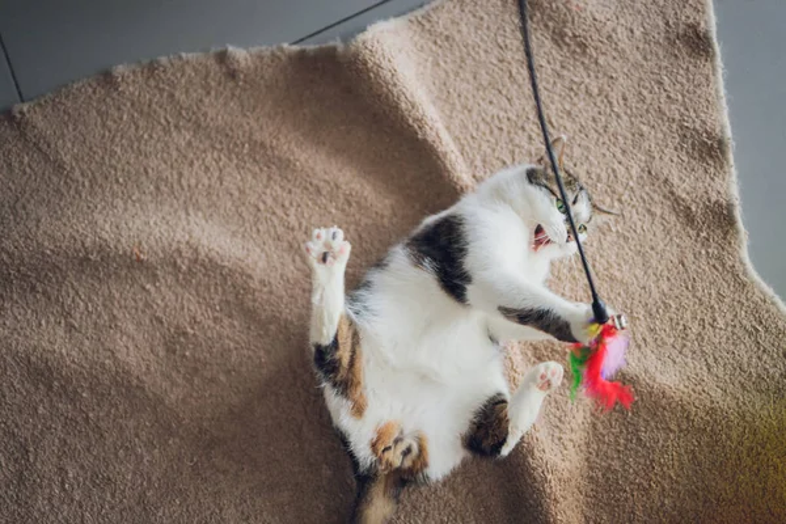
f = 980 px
Comparing point (x=465, y=47) with point (x=393, y=409), the object at greater depth is point (x=465, y=47).
Comparing point (x=468, y=59) with the green feather at (x=577, y=368), the object at greater depth is point (x=468, y=59).
In this image, the depth of point (x=506, y=151) is roughly 1.40 m.
The actual distance between point (x=465, y=47) and the green feather at (x=577, y=368) is close to 0.57 m.
The distance from point (x=468, y=59) to point (x=506, y=151) is 0.15 m.
